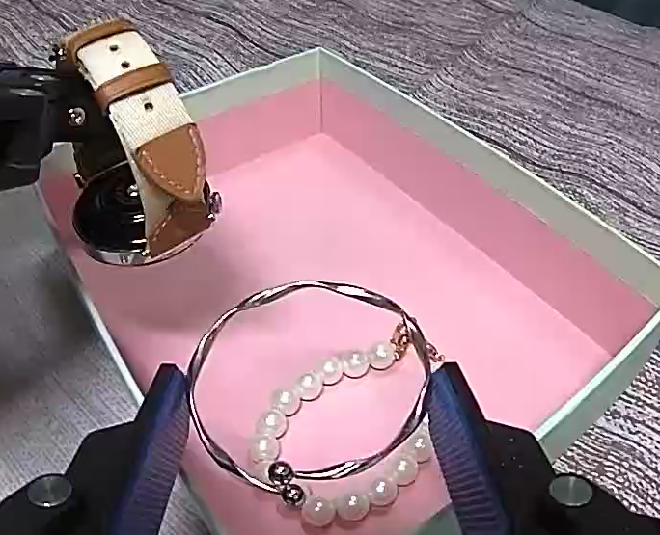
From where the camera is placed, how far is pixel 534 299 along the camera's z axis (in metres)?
0.224

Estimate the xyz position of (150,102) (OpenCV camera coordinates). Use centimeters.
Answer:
(-4.4, -4.0, 13.6)

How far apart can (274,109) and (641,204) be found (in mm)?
188

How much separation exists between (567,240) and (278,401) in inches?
4.51

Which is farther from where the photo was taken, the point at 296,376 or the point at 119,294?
the point at 119,294

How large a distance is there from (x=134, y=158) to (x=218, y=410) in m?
0.094

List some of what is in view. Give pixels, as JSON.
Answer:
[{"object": "thin silver bangle", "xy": [308, 373]}, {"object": "pearl bracelet", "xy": [342, 421]}]

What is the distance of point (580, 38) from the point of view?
39.1 cm

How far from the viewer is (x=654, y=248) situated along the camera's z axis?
9.49 inches

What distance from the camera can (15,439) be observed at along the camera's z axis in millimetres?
181

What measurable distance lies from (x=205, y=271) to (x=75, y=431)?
0.085 metres

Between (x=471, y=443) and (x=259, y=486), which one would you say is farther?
(x=259, y=486)

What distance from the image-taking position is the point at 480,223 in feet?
0.770

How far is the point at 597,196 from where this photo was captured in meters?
0.267

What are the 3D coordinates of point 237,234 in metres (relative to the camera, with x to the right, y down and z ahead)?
(-0.040, -0.014, 0.254)

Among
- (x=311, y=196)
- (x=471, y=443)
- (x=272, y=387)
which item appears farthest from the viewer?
(x=311, y=196)

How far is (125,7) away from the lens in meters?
0.412

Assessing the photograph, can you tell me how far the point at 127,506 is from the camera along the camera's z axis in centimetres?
7.5
